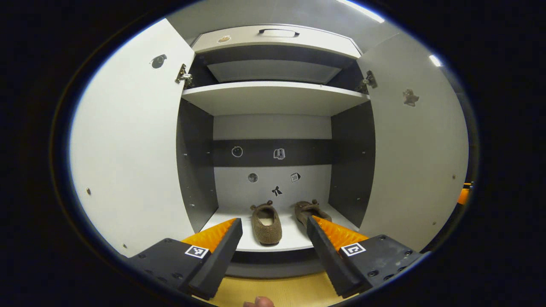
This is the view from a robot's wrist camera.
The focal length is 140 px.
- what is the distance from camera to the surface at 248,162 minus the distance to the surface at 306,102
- The camera's distance to the surface at 248,162 is greater than its distance to the surface at 306,102 by 163 mm.
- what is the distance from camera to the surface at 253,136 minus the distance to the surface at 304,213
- The camera's distance to the surface at 253,136 is greater than its distance to the surface at 304,213 by 152 mm.
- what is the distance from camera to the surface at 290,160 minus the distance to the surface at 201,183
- The camera's distance to the surface at 290,160 is greater than its distance to the surface at 201,183 by 156 mm.
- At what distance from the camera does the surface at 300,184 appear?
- The surface at 300,184 is at a depth of 569 mm.
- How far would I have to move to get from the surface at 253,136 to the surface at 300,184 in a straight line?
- The Euclidean distance from the surface at 253,136 to the surface at 300,184 measures 306 mm.
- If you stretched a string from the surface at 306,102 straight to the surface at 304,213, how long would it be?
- distance from the surface at 306,102 to the surface at 304,213 is roughly 394 mm
